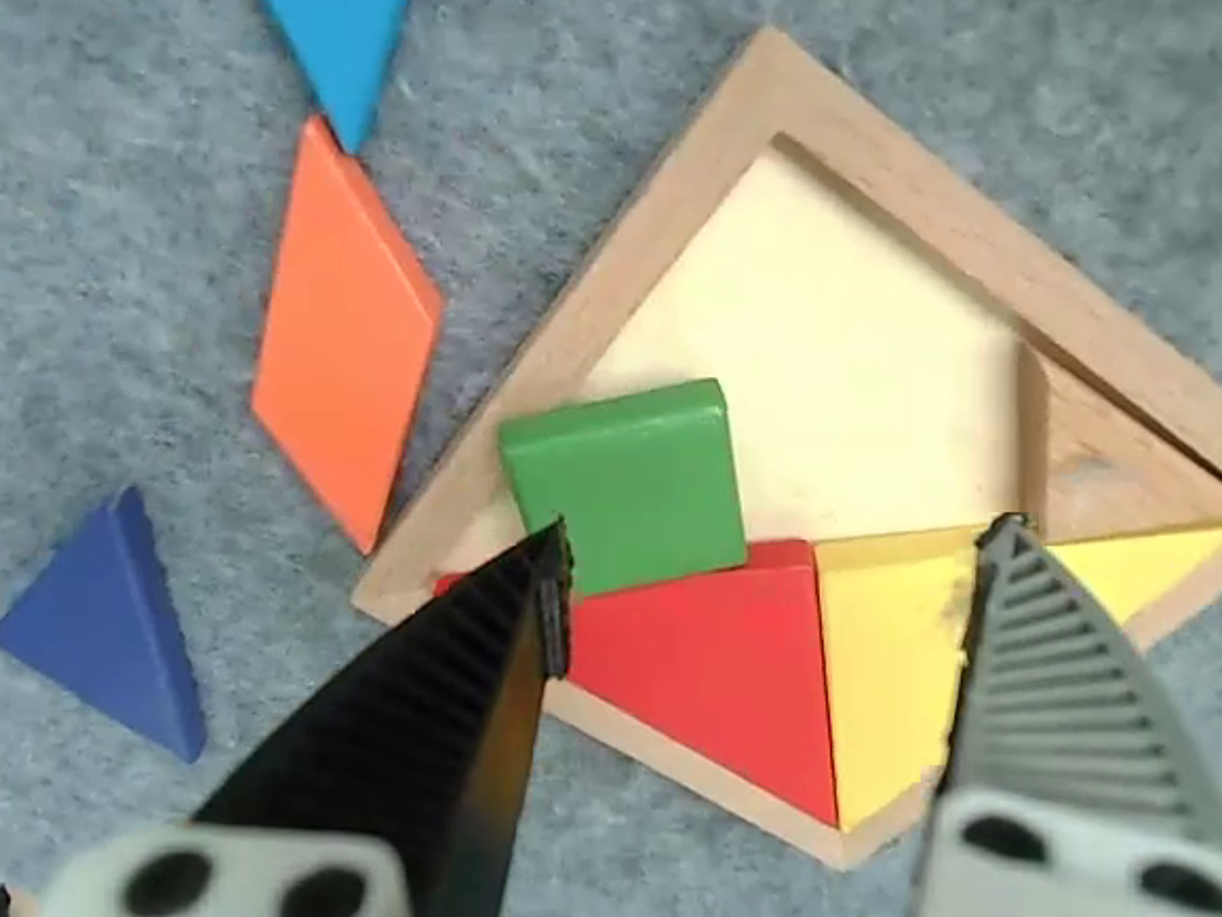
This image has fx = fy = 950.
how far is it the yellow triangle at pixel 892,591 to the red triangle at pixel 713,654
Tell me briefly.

Roughly 34 millimeters in a straight line.

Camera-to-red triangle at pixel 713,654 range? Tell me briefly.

Approximately 174 millimeters.

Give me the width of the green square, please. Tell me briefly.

Somewhere near 35 millimeters.

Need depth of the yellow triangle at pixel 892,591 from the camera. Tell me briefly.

Roughly 164 millimeters from the viewpoint.

